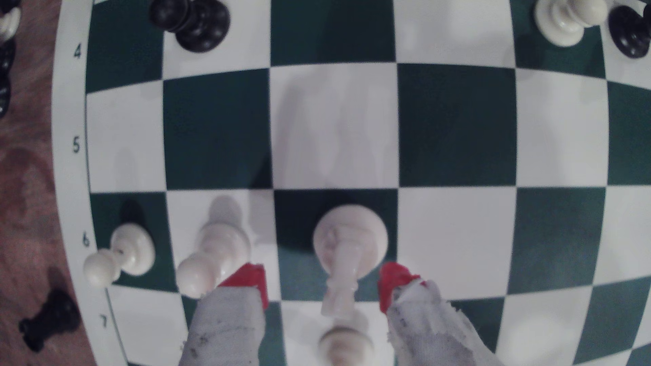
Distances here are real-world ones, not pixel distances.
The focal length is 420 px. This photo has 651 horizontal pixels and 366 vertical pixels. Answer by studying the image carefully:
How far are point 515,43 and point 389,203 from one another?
0.207 feet

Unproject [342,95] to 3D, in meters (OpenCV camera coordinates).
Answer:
(0.000, -0.027, 0.116)

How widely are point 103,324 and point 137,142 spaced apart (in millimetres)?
79

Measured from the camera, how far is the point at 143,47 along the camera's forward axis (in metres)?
0.117

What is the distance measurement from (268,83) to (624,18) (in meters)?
0.123

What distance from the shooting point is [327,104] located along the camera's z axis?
0.117 m

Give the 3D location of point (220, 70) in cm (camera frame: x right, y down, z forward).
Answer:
(-3.6, -3.7, 11.7)

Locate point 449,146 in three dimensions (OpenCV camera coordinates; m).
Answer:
(0.031, -0.013, 0.117)

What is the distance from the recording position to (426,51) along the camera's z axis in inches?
4.42

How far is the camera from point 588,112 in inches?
4.38

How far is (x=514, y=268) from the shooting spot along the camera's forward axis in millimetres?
122

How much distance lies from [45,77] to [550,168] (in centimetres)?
19.0

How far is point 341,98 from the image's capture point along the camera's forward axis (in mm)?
116

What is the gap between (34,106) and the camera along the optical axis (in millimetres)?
123

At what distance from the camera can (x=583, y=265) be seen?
4.74 inches

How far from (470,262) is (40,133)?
0.169 meters

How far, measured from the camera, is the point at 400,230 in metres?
0.122

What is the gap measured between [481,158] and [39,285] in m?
0.190
